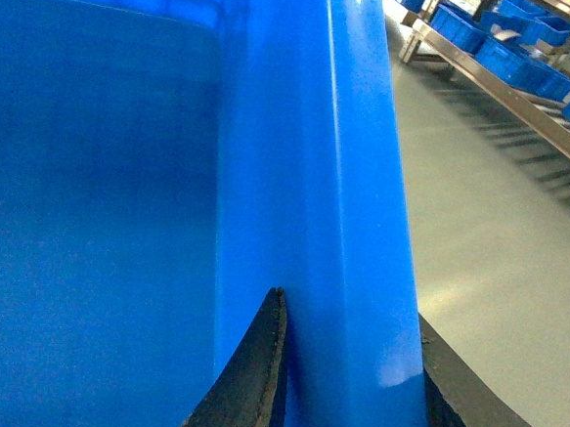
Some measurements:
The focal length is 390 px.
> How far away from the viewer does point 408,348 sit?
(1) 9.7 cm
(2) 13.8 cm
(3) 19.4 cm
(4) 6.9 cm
4
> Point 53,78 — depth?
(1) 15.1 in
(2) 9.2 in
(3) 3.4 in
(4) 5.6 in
2
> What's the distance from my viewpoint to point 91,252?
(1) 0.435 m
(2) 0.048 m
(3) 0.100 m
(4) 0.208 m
4
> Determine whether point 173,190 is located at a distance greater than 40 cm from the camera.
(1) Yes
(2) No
2
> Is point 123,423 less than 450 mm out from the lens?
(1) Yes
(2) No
1
